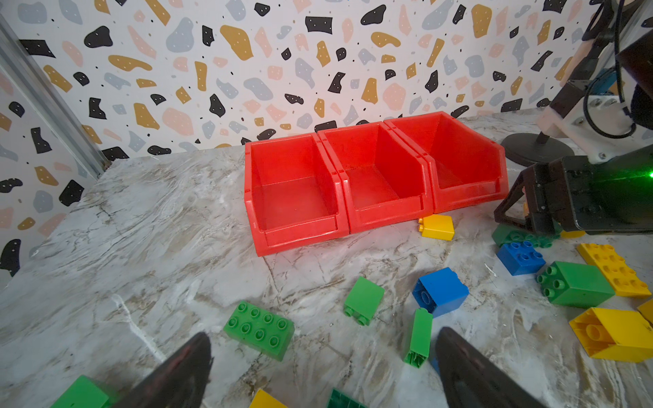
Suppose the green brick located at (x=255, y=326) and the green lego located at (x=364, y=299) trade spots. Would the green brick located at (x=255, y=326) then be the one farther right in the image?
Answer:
Yes
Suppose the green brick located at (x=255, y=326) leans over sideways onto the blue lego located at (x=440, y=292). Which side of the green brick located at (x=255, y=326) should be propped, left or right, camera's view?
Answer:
Right
